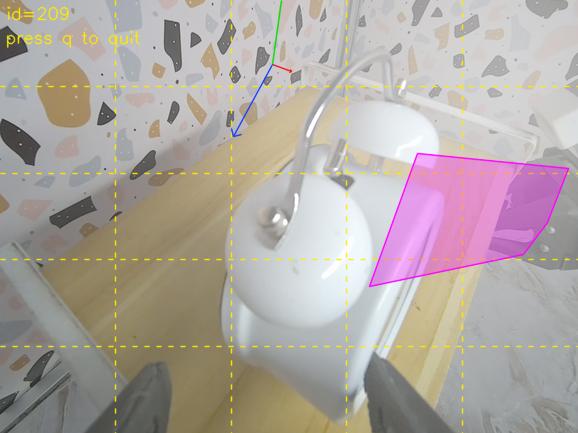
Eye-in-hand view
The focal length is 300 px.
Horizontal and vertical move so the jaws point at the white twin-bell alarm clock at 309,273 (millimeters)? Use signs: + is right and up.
8, 48
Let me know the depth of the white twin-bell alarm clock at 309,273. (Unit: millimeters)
62
